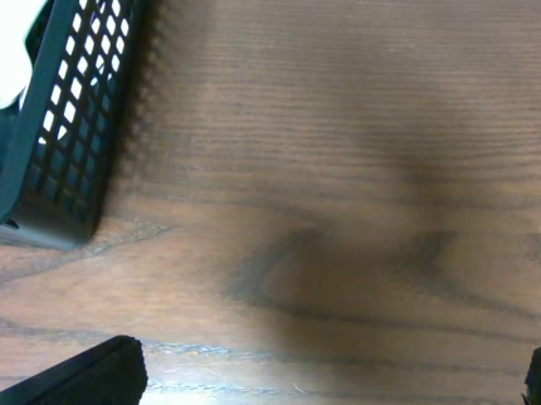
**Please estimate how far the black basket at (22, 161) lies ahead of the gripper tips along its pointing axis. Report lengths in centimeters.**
The black basket at (22, 161) is 7.2 centimeters ahead.

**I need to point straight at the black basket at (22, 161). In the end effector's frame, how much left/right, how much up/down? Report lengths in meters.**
Move 0.114 meters left and 0.031 meters up.

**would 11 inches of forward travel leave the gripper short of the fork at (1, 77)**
no

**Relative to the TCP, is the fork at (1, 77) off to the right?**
no

